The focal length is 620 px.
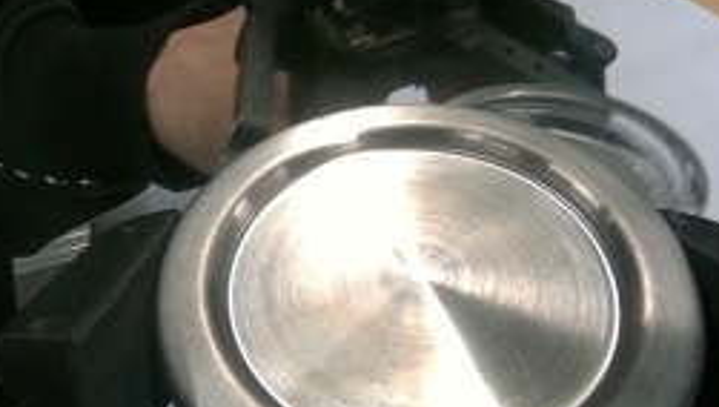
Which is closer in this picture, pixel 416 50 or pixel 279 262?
pixel 279 262

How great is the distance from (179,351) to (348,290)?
0.070 ft

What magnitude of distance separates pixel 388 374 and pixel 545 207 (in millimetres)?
33

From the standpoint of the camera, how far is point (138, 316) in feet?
0.248

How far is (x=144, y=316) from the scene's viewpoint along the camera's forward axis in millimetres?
77

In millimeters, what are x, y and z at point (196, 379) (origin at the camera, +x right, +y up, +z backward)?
(-18, -20, -69)

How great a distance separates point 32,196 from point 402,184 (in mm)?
223

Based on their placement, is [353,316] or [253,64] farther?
[253,64]

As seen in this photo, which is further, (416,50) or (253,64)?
(416,50)

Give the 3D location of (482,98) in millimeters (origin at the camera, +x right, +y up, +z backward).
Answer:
(33, 28, -169)

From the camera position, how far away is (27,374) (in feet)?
0.202

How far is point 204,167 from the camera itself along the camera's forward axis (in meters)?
0.231

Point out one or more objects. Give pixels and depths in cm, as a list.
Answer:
- round brushed-steel lid (425, 310): 7.6 cm

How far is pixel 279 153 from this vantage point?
0.298ft

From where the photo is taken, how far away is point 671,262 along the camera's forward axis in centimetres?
7.8

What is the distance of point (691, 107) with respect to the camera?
1.374ft

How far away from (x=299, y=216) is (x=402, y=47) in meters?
0.091

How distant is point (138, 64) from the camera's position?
0.230 m
